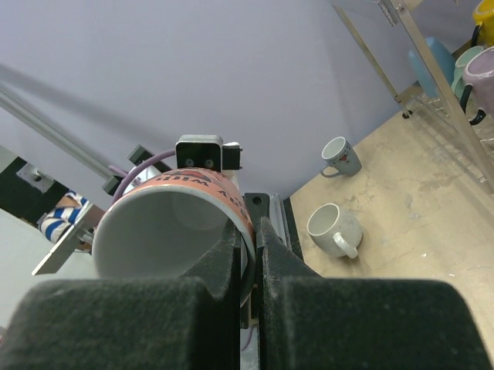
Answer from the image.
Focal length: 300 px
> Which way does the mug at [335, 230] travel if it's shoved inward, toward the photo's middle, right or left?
left
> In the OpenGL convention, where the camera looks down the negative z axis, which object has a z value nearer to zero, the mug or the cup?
the cup
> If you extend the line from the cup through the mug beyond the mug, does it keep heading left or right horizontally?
right
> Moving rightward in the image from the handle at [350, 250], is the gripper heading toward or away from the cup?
away from
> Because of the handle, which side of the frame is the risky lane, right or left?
right
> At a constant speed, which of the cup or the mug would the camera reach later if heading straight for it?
the mug
